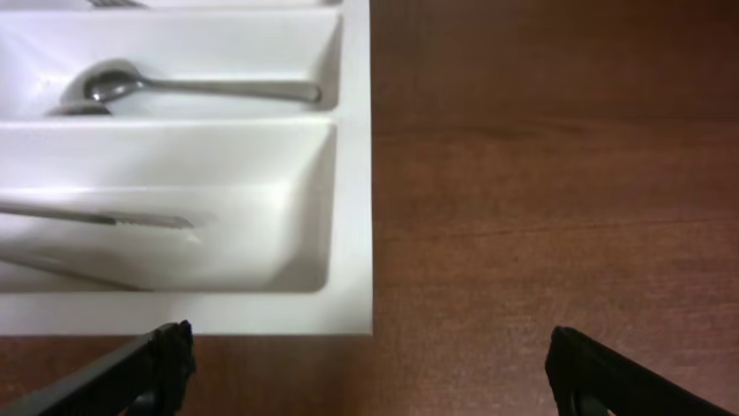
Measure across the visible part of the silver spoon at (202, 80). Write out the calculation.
Physical size: about 16.6 cm
Opposite edges: (73, 80), (299, 80)
Apparent size = 299 - 73 = 226 px
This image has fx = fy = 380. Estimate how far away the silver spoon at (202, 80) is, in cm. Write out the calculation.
Distance from the camera = focal length * physical size / apparent size = 380 * 16.6 / 226 = 27.9 cm
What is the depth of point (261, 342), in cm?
18.7
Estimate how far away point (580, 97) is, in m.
0.278
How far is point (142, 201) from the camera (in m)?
0.235
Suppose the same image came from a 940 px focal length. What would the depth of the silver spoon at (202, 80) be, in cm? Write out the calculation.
Distance from the camera = focal length * physical size / apparent size = 940 * 16.6 / 226 = 69.0 cm
